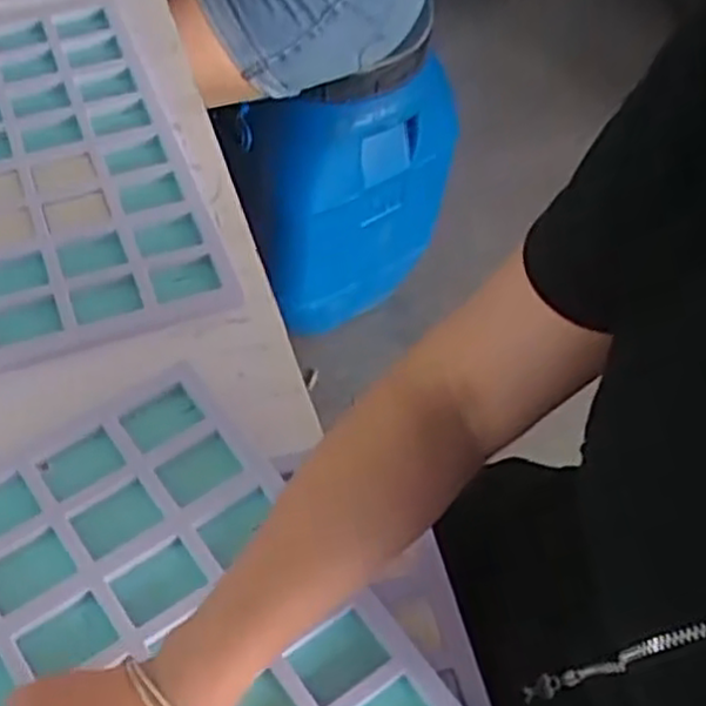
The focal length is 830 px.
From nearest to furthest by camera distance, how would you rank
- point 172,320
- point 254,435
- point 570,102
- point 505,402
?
point 505,402 < point 254,435 < point 172,320 < point 570,102

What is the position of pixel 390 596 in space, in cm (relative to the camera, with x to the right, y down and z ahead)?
(2.4, 16.0, 53.9)

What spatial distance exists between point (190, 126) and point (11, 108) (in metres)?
0.165

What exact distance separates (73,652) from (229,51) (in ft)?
2.407

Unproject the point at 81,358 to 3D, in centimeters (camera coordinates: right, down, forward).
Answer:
(-20.4, 0.4, 60.7)

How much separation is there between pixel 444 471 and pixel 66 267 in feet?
1.210

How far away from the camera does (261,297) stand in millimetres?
670

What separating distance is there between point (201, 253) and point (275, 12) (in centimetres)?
44.0

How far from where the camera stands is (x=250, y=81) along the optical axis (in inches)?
41.69

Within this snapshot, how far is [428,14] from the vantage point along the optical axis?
114.9cm

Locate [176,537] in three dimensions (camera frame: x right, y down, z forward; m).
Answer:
(-0.116, 0.121, 0.527)

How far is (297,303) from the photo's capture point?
1.368 metres

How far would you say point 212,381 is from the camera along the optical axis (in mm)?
617

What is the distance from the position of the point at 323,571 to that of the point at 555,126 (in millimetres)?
1786

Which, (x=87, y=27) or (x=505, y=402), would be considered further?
(x=87, y=27)

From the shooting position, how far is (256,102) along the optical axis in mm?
1131

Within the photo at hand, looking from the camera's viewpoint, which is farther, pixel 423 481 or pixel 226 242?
pixel 226 242

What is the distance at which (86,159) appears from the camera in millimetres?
729

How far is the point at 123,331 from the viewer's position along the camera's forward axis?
629 millimetres

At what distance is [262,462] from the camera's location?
0.563m

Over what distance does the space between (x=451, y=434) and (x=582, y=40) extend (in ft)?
5.915

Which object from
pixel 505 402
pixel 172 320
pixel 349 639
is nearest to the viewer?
pixel 505 402
